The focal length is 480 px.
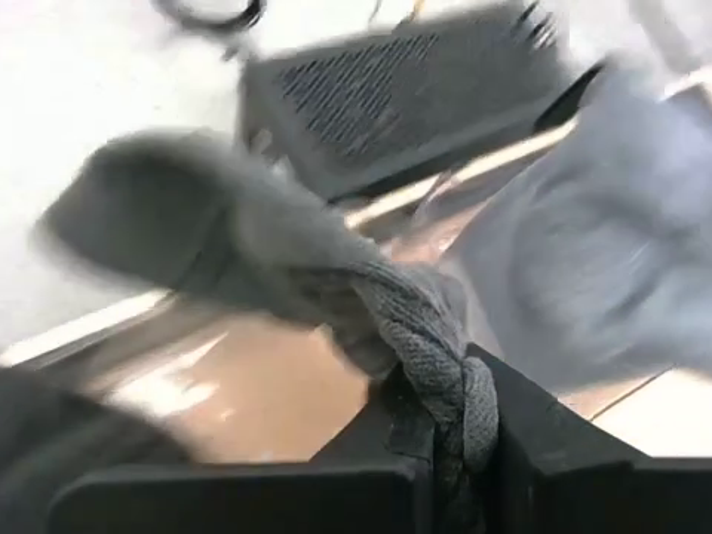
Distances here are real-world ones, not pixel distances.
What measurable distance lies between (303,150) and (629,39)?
1.928 m

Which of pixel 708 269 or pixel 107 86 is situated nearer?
pixel 708 269

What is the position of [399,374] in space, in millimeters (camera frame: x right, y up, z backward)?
(8, -19, -85)

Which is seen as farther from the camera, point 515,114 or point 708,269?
point 515,114

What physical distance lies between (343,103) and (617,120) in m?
0.564

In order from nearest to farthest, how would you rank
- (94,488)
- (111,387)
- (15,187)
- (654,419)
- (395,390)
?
(94,488), (395,390), (111,387), (654,419), (15,187)

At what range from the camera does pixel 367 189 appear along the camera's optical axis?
719 mm

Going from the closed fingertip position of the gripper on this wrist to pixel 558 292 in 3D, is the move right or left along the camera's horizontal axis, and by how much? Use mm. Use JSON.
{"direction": "right", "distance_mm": 92}

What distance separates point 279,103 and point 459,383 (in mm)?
701

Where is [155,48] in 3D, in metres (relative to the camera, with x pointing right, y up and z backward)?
(-0.533, 0.584, -1.326)

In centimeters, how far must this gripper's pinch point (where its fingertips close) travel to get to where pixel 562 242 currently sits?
17.6

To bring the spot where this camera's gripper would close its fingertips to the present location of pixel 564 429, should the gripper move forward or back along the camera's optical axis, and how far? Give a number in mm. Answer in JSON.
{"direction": "back", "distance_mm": 46}

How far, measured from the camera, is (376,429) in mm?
65

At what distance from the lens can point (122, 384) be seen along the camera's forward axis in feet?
0.990

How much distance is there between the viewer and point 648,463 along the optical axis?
3.3 centimetres

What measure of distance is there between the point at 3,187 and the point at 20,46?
382 mm

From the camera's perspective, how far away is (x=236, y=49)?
1396 mm

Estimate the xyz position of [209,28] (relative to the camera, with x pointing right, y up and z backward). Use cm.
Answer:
(-40.9, 67.2, -139.1)

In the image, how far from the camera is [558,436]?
0.060 m

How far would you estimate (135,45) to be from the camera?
1.311 m

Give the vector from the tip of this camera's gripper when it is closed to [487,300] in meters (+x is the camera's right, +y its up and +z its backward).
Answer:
(0.066, -0.002, -0.198)

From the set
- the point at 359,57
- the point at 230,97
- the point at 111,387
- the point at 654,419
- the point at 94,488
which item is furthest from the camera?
the point at 230,97

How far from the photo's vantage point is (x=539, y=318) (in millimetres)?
265

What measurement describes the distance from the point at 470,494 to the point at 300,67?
759 mm

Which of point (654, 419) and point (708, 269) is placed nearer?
point (708, 269)

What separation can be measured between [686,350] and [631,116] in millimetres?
123

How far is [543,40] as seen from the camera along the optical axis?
92.1 cm
